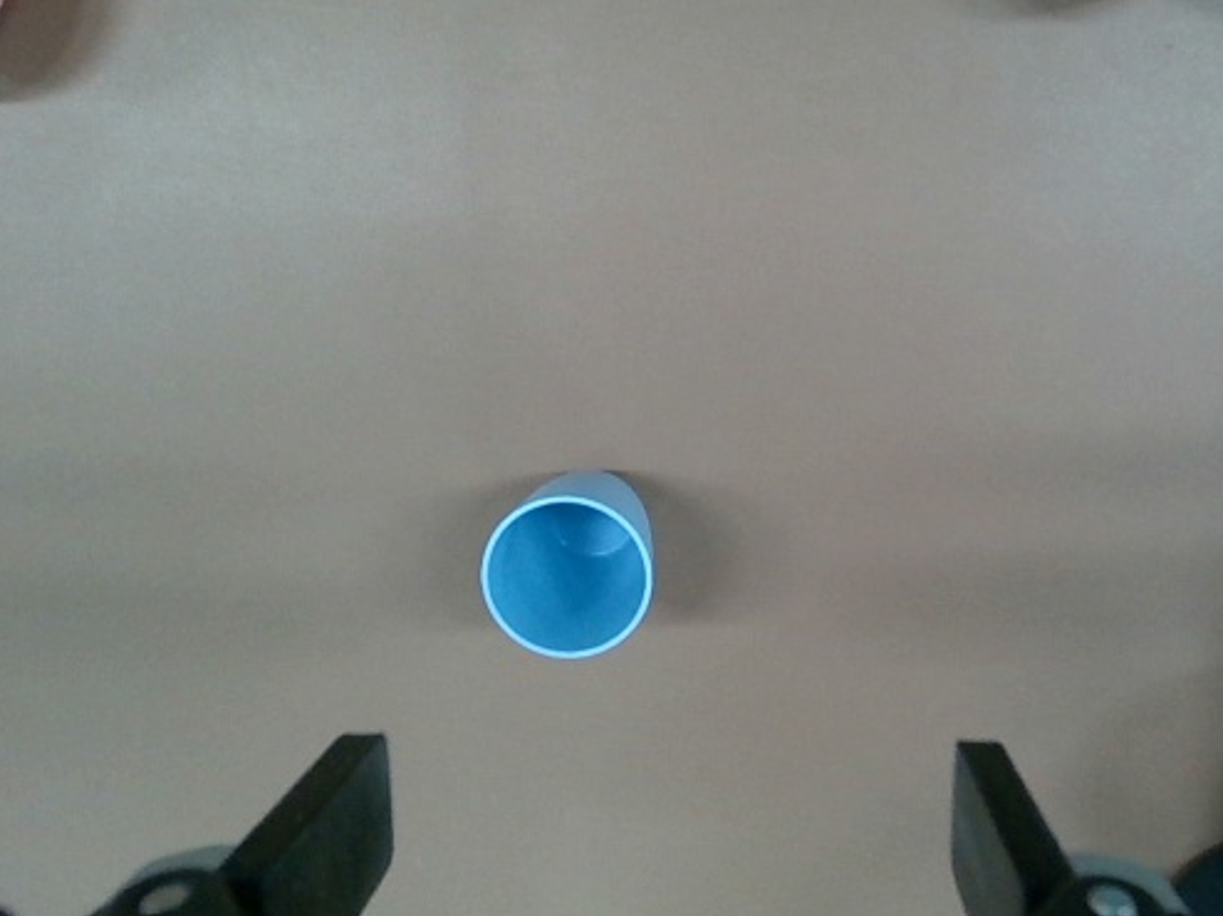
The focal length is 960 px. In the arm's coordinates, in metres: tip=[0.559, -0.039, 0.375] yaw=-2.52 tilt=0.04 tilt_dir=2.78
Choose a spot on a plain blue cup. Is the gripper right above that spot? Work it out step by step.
Plain blue cup: at (570, 560)
Where the gripper would land: (704, 422)
Error right in the image: about -0.075 m
Error up in the image: about -0.073 m
Image right, in the arm's axes = (cos(yaw), sin(yaw)) = (cos(-2.52), sin(-2.52)) = (-0.813, -0.582)
Image up, in the arm's axes = (-sin(yaw), cos(yaw)) = (0.582, -0.813)
Move = error right * image right + error up * image up = -0.075 * (-0.813, -0.582) + (-0.073) * (0.582, -0.813) = (0.018, 0.103) m
New position = tip + move = (0.559, -0.039) + (0.018, 0.103) = (0.577, 0.064) m
Distance to move = sqrt(0.018^2 + 0.103^2) = 0.105 m
Lined up (within 0.02 m)? 0.105 >= 0.02, so no
